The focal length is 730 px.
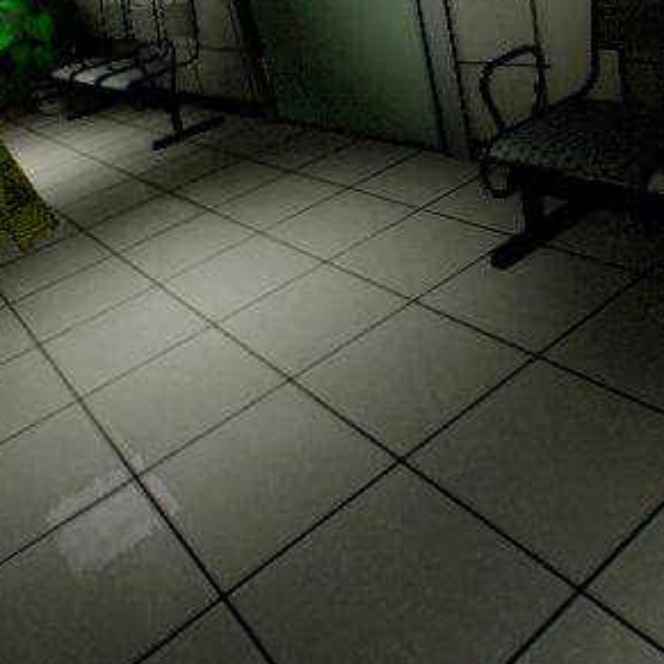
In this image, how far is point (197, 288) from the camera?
2859 millimetres

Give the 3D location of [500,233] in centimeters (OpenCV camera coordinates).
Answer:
(62, -38, 267)

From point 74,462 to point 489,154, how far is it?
4.93ft

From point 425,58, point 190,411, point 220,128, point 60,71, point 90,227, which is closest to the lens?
point 190,411

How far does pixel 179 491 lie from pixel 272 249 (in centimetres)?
129

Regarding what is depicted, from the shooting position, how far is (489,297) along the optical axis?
92.2 inches

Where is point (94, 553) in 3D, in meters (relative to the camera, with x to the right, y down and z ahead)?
(-0.56, 0.50, 1.84)

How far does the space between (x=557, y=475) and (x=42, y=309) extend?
2.18m

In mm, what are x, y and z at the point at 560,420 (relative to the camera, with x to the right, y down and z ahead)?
(544, 192, 1841)

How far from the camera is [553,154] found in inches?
79.4

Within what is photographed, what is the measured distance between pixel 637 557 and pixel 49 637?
47.2 inches

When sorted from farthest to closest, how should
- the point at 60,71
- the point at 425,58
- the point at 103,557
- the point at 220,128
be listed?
the point at 60,71, the point at 220,128, the point at 425,58, the point at 103,557

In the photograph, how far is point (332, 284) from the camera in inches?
104

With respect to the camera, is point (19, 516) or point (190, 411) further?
point (190, 411)

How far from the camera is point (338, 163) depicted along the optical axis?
3.68 m

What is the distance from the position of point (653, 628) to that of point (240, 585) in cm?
79

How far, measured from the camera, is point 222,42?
4688 millimetres

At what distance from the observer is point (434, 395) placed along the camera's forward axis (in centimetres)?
202

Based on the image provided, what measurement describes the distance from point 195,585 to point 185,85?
465cm

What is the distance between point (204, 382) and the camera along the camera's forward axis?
7.61 feet

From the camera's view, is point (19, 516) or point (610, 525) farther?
point (19, 516)

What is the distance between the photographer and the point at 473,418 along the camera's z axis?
1.92 metres

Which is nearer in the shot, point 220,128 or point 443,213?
point 443,213
